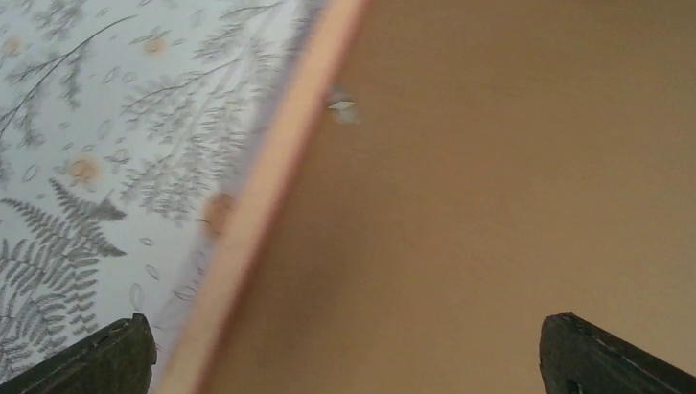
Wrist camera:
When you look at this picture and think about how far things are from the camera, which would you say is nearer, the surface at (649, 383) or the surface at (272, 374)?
surface at (649, 383)
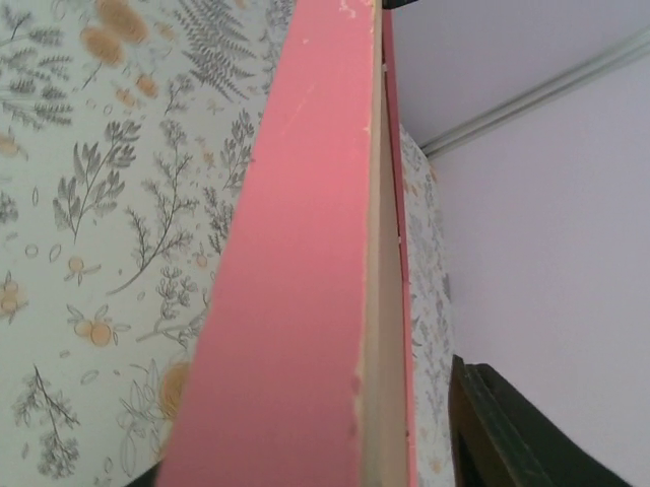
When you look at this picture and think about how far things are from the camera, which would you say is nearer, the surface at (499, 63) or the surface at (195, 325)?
surface at (195, 325)
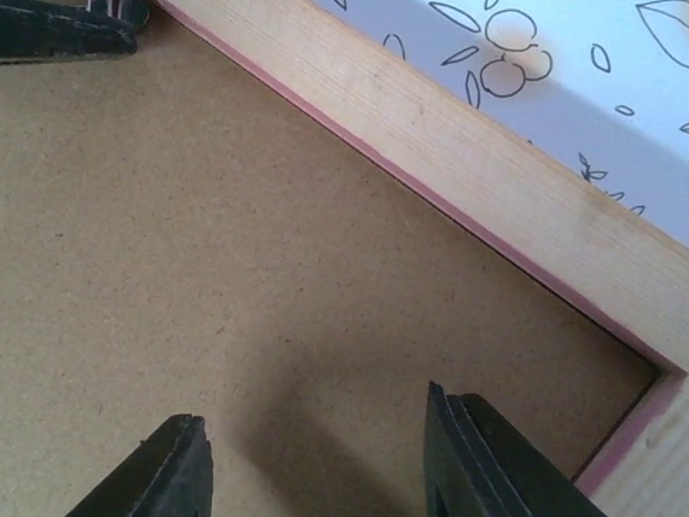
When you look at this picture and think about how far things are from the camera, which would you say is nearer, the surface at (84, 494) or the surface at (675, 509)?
surface at (675, 509)
